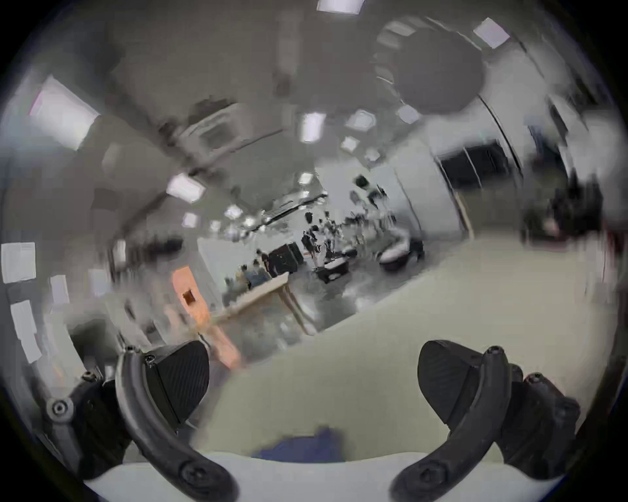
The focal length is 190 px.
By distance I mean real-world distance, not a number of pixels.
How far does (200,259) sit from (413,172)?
7.030m

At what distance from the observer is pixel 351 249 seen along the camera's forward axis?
4846 millimetres

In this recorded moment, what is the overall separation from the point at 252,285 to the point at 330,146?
5.625 metres

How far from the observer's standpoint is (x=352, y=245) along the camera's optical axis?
5.015m

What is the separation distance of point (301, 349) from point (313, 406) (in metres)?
0.463

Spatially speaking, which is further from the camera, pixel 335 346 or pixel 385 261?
pixel 385 261

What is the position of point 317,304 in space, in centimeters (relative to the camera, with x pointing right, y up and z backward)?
(5.4, -90.2, -307.5)

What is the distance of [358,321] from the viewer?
0.950 m

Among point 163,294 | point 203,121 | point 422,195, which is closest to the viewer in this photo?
point 203,121

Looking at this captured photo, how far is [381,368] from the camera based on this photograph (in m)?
0.539

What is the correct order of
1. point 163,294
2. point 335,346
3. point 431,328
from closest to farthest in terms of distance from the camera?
point 431,328
point 335,346
point 163,294

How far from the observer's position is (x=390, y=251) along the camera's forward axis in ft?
8.030

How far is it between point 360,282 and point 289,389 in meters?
2.479

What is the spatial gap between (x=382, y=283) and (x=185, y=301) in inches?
291.84

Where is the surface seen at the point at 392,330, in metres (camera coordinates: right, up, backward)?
(0.338, -0.342, -0.718)

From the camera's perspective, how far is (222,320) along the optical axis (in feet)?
5.554

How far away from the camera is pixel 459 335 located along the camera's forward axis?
1.475 feet

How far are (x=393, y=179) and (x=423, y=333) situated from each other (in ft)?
11.033

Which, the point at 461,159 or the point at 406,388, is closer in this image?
the point at 406,388

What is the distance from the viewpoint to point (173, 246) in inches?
218.97

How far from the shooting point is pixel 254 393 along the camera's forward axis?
0.720 meters

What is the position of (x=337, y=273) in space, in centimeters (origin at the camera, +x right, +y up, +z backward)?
(47.3, -43.7, -376.8)

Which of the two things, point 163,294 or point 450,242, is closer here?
point 450,242
